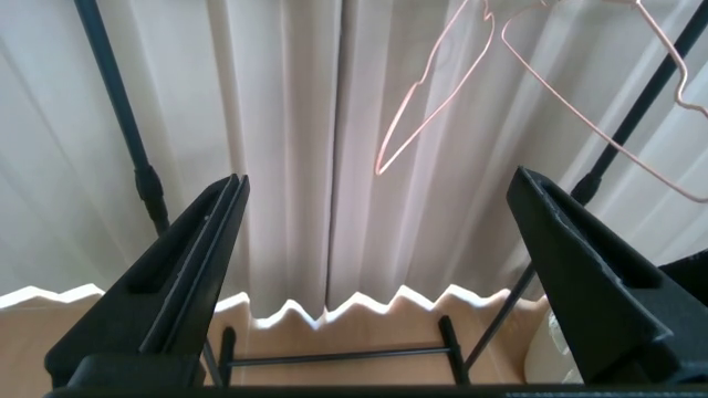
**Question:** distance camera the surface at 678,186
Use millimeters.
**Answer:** That's 1032 millimeters.

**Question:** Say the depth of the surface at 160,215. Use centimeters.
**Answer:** 57.1 centimeters from the camera.

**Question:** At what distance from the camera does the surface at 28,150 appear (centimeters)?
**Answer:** The surface at 28,150 sits about 80.7 centimeters away.

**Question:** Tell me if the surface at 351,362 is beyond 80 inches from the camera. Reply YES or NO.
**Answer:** NO

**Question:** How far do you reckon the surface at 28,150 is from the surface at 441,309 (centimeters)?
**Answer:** Estimated: 132.7 centimeters.

